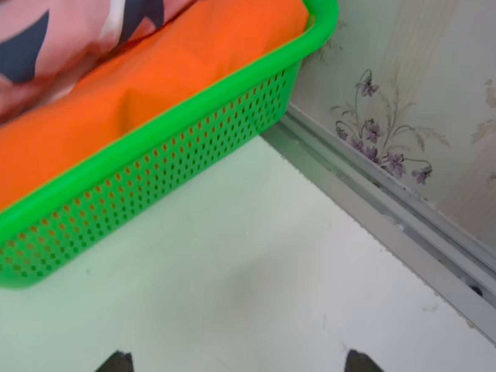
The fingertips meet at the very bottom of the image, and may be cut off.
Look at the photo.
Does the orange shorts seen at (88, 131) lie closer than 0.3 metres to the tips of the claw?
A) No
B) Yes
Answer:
B
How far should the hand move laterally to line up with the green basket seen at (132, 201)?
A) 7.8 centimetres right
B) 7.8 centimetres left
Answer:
B
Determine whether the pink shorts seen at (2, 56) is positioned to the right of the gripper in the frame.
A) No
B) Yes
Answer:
A
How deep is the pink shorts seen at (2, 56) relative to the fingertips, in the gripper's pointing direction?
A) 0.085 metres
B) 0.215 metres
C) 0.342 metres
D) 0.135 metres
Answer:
D
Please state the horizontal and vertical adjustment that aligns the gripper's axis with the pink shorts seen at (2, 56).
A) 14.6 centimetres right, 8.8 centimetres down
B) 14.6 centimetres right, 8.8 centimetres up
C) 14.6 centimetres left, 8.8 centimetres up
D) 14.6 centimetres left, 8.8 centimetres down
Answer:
C
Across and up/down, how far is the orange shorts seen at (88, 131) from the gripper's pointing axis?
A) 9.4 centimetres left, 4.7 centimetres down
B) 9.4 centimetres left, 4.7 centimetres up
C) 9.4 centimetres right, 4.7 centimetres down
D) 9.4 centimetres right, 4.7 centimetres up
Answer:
B
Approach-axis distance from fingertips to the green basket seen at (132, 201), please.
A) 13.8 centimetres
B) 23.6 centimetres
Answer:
A
